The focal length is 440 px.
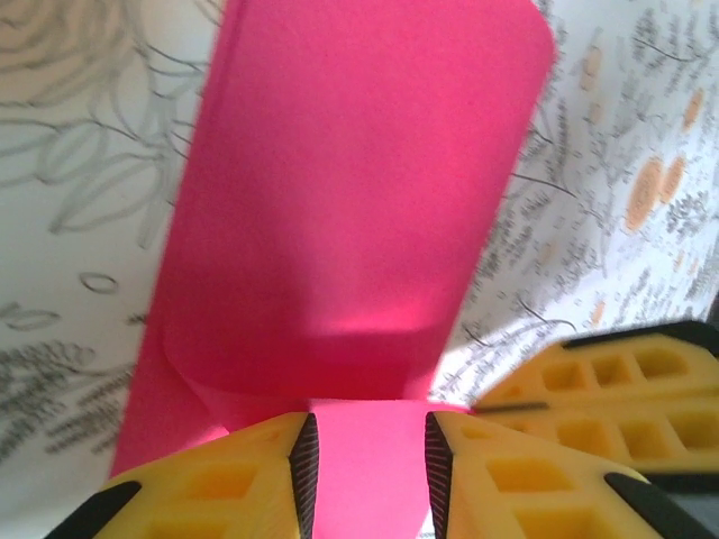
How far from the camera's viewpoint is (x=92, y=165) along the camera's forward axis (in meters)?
0.065

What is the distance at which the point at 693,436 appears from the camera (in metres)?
0.097

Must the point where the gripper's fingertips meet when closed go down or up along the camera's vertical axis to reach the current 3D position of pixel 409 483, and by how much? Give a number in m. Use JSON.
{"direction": "down", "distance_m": 0.038}

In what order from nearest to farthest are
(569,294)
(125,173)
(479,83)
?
1. (125,173)
2. (479,83)
3. (569,294)

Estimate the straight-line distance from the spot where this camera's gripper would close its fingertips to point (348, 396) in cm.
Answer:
2.5

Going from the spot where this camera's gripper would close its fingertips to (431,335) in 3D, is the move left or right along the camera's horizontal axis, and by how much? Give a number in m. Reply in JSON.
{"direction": "right", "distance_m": 0.019}

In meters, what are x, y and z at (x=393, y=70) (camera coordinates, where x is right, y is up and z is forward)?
(0.006, 0.043, 0.093)

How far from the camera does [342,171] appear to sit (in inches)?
3.66

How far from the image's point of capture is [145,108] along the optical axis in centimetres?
6.7

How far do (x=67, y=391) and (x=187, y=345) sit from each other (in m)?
0.020

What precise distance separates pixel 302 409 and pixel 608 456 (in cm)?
7.0

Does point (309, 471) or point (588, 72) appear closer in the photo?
point (309, 471)

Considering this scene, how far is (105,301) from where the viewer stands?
2.85 inches

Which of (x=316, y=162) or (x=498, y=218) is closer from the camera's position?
(x=316, y=162)

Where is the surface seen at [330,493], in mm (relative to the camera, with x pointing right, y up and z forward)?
(-9, -64, 125)

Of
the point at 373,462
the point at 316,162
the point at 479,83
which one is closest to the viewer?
the point at 316,162

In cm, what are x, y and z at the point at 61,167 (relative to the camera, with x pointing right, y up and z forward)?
(-4.4, 1.5, 6.2)

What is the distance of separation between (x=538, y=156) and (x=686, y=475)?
9.9 cm

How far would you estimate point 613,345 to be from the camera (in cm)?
12.1

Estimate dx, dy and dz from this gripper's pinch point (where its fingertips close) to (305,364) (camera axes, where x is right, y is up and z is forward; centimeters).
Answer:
(-1.6, 1.2, 1.0)

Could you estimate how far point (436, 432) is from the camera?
0.277 feet

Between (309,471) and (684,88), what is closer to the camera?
(309,471)

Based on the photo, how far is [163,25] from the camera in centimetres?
6.5

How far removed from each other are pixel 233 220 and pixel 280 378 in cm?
3.9

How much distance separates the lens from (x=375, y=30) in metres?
0.087

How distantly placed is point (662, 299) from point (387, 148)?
32.4 centimetres

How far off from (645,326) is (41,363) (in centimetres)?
14.2
